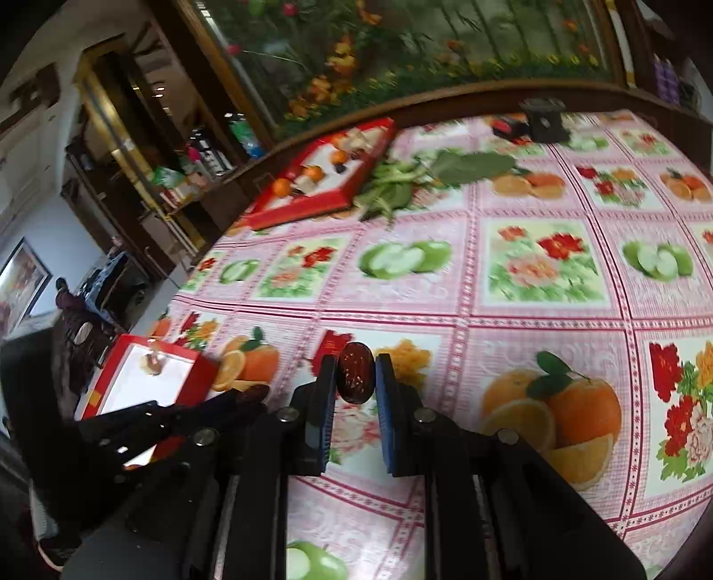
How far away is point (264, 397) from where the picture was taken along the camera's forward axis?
7.33 inches

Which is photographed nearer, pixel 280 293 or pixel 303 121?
pixel 280 293

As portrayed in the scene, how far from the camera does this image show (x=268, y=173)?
1358 millimetres

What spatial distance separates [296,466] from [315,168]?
456 mm

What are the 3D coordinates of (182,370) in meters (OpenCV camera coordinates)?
(-0.194, 0.086, 0.259)

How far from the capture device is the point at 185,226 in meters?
1.836

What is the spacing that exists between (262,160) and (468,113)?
1.040 m

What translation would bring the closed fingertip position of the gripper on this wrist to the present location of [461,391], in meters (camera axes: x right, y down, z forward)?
(0.061, 0.019, 0.013)

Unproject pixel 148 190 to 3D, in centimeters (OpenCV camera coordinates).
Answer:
(-164.2, -83.3, 163.1)

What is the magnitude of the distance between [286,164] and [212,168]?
632 mm

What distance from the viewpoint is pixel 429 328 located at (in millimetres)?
180

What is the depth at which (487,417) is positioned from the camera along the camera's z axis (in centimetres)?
12.5

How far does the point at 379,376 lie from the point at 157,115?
247.5cm

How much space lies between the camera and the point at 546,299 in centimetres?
15.2

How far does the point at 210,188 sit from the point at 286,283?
1513 mm

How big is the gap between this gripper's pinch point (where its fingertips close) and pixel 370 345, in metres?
0.063

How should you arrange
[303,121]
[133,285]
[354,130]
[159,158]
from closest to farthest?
[354,130]
[303,121]
[159,158]
[133,285]

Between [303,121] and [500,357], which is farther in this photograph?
[303,121]

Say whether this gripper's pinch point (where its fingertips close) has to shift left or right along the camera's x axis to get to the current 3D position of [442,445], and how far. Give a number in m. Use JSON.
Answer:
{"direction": "right", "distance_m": 0.023}

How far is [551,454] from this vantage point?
0.094 m

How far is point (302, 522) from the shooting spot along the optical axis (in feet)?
0.390

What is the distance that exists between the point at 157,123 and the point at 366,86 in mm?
1700

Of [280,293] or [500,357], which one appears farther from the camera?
[280,293]

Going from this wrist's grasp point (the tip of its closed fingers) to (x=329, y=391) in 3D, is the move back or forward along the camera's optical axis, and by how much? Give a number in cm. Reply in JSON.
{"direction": "back", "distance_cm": 3.9}

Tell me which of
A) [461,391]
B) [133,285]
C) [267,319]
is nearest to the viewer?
[461,391]

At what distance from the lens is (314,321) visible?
9.14 inches

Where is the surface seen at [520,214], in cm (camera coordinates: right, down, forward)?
(15.5, -7.4, 21.2)
